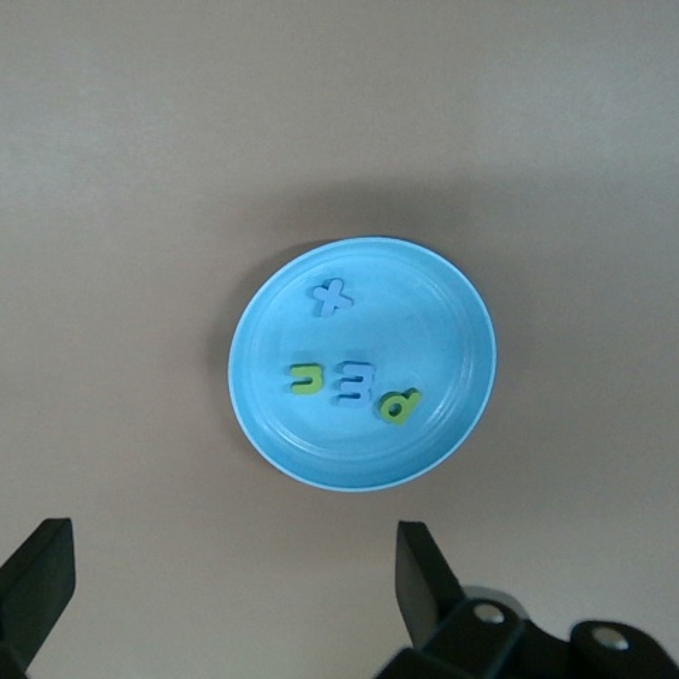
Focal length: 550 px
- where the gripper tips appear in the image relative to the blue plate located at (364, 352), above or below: Below.
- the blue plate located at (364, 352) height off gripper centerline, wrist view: 0.03m up.
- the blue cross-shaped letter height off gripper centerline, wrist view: 0.07m up.
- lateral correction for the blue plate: 0.08m to the right.
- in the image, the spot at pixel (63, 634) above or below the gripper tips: Below.
